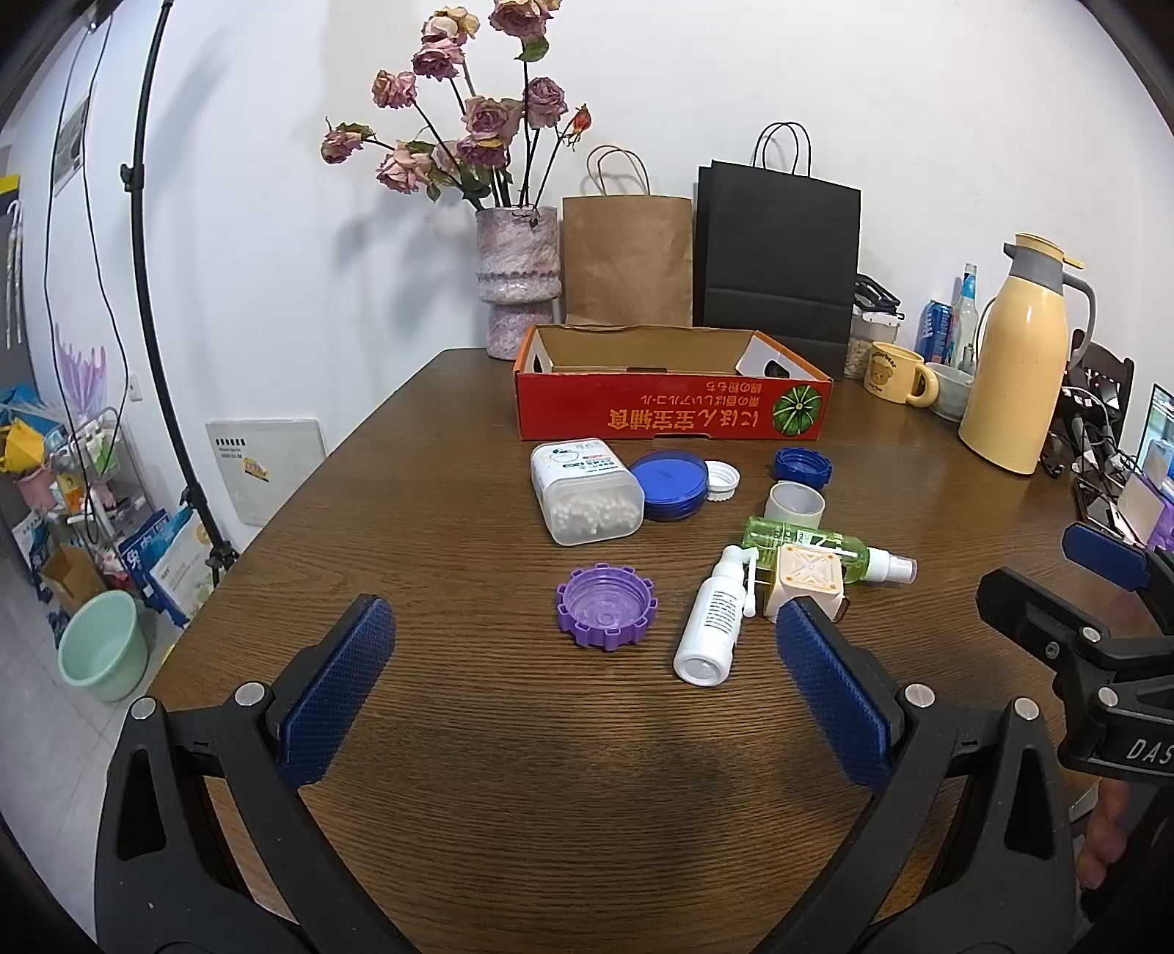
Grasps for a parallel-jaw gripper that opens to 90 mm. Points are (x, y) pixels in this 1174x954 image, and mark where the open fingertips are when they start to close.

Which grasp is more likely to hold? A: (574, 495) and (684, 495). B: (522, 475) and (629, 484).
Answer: B

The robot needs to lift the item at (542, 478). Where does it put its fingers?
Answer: [[531, 523], [652, 520]]

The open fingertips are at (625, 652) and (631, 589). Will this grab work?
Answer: No

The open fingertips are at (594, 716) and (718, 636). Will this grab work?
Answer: No

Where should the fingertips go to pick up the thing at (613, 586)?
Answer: [[538, 611], [672, 617]]

